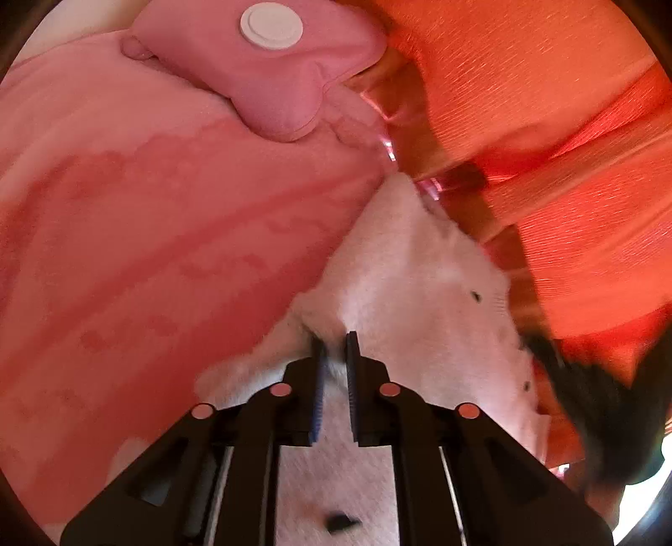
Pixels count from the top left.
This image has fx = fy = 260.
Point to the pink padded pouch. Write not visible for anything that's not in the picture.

column 269, row 71

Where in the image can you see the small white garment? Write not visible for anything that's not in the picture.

column 420, row 286

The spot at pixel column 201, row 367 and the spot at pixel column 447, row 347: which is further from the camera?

the spot at pixel column 447, row 347

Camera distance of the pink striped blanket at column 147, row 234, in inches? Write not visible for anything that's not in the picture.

approximately 4.2 in

